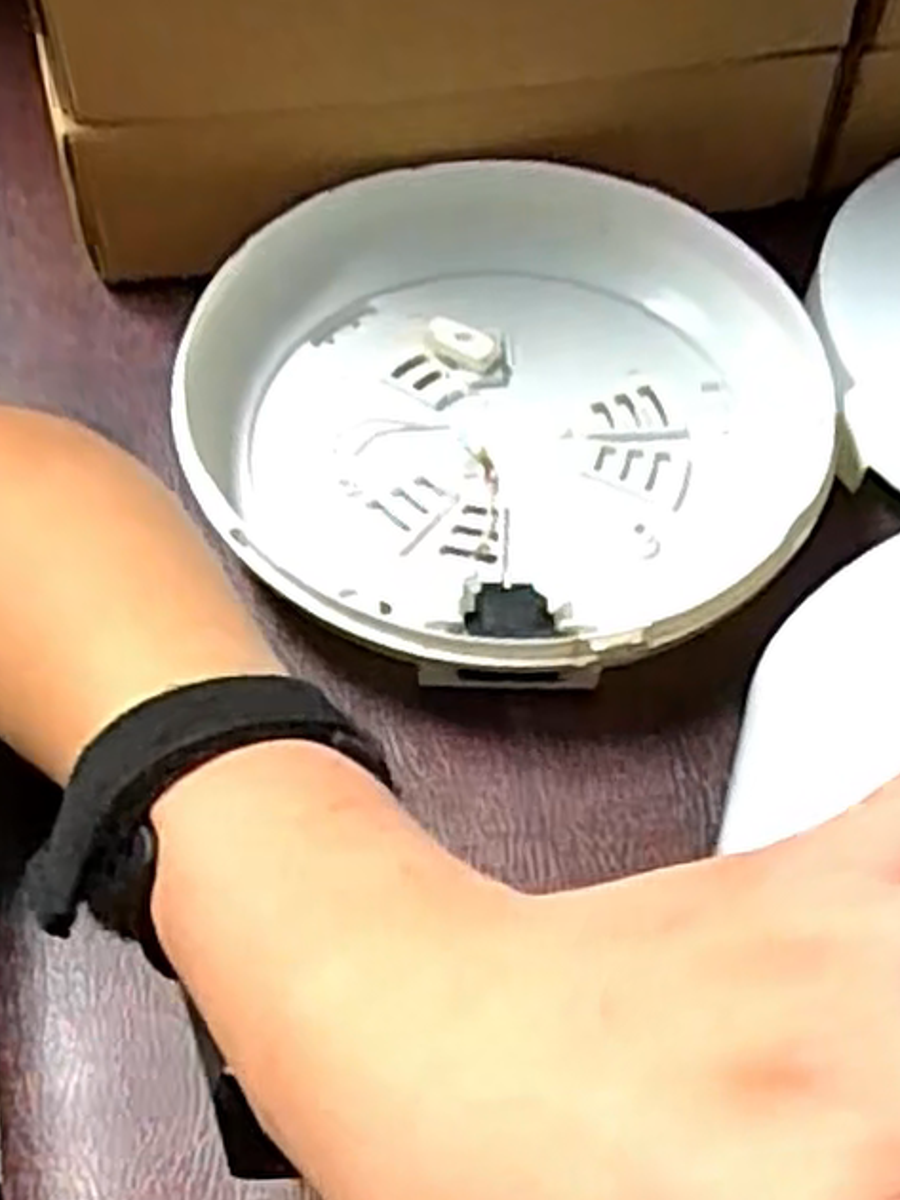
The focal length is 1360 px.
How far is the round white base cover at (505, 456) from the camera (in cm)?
43.6
